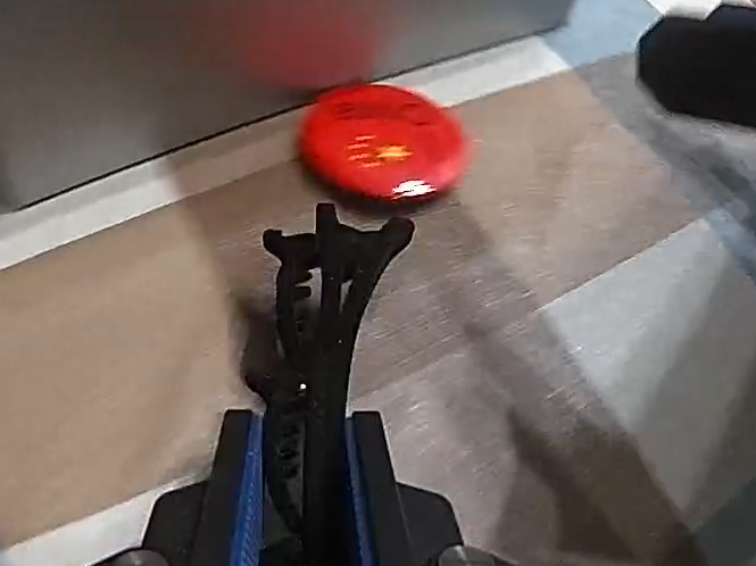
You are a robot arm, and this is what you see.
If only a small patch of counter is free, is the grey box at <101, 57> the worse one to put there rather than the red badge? yes
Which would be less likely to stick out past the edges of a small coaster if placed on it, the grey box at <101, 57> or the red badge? the red badge
